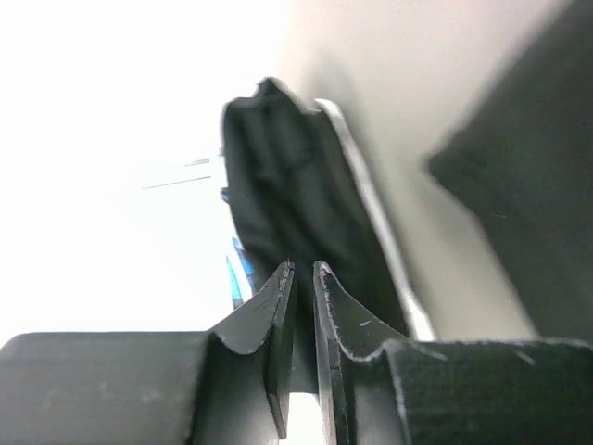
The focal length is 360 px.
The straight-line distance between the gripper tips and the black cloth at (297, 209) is 5.7 cm.
